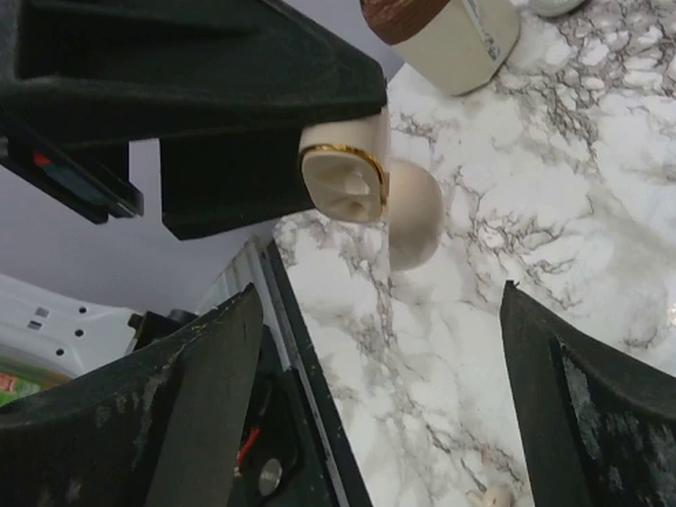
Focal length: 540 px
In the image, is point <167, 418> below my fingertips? Yes.
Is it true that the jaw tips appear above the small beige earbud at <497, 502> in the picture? Yes.
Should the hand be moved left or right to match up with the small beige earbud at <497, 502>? Right.
